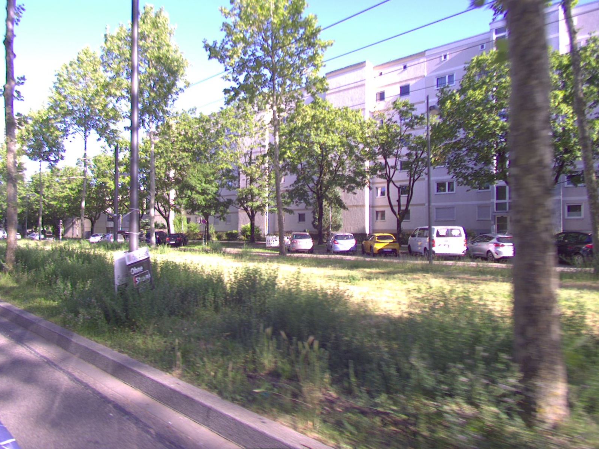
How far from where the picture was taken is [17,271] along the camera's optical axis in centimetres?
927

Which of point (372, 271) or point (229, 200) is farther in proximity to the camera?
point (229, 200)

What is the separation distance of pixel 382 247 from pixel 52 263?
18.4 metres

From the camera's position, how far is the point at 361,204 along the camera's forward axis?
1724 inches

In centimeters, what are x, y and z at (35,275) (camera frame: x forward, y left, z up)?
(804, 595, -112)

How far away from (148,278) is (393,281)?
590 centimetres

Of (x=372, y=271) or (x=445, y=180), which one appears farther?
(x=445, y=180)

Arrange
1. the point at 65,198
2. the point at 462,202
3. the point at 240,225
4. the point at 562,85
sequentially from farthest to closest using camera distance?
1. the point at 65,198
2. the point at 240,225
3. the point at 462,202
4. the point at 562,85

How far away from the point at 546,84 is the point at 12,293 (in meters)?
9.27

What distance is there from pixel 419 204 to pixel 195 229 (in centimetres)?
3341

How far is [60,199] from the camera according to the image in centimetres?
6453

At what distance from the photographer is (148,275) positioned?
8.62m

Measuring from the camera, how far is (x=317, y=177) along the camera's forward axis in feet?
132

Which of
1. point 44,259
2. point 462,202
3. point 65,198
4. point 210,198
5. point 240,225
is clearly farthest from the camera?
point 65,198

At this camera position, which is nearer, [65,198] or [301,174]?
[301,174]

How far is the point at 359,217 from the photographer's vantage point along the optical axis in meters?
43.9

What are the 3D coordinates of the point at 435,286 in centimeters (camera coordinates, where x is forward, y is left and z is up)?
(873, -307, -138)

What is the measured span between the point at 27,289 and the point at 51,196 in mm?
80692

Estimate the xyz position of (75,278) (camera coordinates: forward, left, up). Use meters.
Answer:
(7.95, 4.96, -1.17)

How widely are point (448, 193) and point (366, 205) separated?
8.62 meters

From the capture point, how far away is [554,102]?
8.02ft

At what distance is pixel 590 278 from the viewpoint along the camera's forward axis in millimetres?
9824

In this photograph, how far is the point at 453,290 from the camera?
8.18 meters
